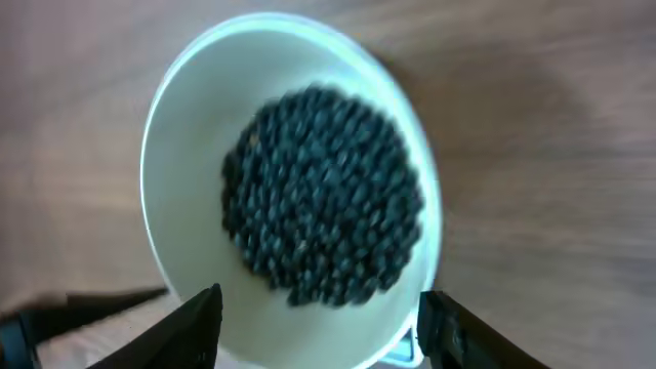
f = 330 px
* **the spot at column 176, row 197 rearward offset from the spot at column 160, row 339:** 15.5cm
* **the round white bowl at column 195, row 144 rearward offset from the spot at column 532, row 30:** 4.1cm
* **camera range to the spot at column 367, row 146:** 17.5cm
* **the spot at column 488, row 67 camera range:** 18.9cm
